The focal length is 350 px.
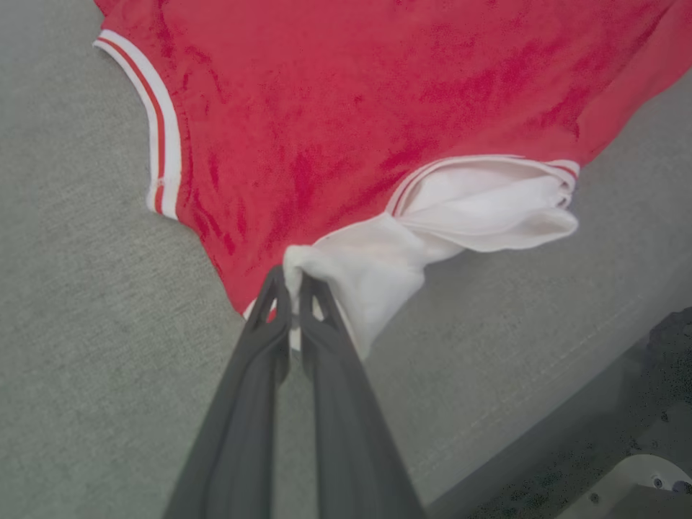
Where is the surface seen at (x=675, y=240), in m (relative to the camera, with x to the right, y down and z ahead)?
(0.181, -0.011, 0.202)

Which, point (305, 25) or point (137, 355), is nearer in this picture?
point (137, 355)

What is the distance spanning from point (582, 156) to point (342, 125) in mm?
137

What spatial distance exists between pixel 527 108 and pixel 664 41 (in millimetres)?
114

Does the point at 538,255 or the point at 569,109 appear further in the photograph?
the point at 569,109

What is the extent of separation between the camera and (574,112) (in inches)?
8.53

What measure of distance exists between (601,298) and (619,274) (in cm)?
1.9

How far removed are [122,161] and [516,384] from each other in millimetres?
236

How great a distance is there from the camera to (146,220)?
0.574ft

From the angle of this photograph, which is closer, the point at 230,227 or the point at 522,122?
the point at 230,227

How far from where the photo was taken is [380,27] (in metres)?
0.230

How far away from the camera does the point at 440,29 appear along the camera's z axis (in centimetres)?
22.9

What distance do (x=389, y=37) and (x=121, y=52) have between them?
176 millimetres

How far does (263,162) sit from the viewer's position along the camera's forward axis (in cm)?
18.8

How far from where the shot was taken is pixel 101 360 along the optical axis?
15.4 cm

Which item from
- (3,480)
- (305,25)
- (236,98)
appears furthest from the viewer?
(305,25)

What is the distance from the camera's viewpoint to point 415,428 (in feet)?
0.537

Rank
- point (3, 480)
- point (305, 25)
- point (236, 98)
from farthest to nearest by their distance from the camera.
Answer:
point (305, 25) → point (236, 98) → point (3, 480)

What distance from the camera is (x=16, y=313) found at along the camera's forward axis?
156mm

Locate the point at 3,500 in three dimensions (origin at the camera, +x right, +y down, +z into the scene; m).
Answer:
(-0.146, 0.104, 0.133)

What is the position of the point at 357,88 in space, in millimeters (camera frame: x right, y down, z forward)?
(7, -103, 211)

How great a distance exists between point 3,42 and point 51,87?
93mm

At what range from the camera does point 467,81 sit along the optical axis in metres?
0.218
